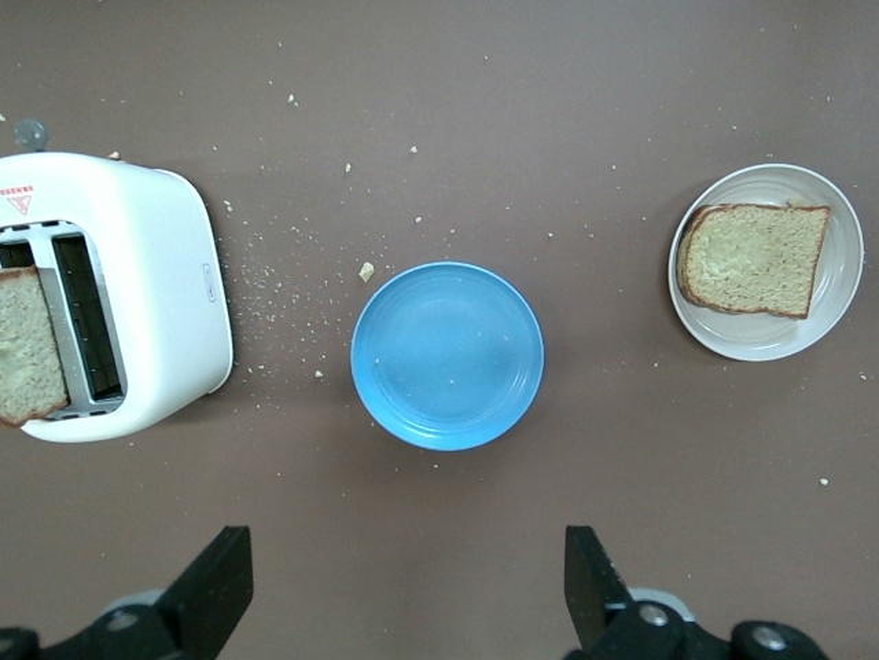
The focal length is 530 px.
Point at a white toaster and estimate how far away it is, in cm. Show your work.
Pixel: (117, 237)
Opposite edges: (95, 158), (134, 431)
Apparent span = √((134 - 95)² + (431 - 158)²) = 276 px
True span ≈ 21.0 cm
Distance = focal length × true span / apparent span = 530 × 21.0 / 276 = 40.3 cm
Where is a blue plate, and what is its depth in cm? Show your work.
Pixel: (447, 344)
Opposite edges: (352, 356), (543, 356)
Apparent span = 543 - 352 = 191 px
True span ≈ 19.8 cm
Distance = focal length × true span / apparent span = 530 × 19.8 / 191 = 54.9 cm
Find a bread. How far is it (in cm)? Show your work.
Pixel: (746, 255)
Opposite edges: (678, 250), (816, 263)
Apparent span = √((816 - 678)² + (263 - 250)²) = 139 px
True span ≈ 14.1 cm
Distance = focal length × true span / apparent span = 530 × 14.1 / 139 = 53.8 cm
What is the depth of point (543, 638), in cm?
63.1
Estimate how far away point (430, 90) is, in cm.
52.6
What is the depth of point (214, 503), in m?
0.60
